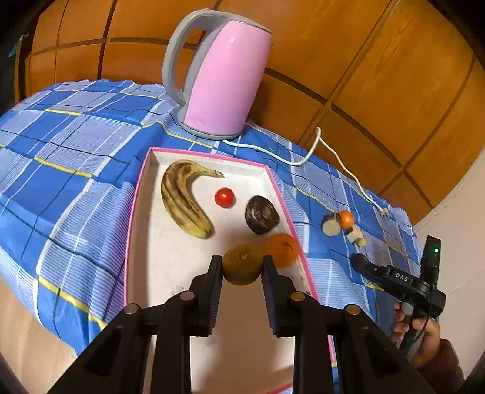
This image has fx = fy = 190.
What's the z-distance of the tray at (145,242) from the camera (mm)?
173 mm.

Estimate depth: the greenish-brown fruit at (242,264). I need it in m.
0.106 m.

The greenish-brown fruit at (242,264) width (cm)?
2.4 cm.

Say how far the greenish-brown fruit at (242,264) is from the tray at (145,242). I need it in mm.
119 mm.

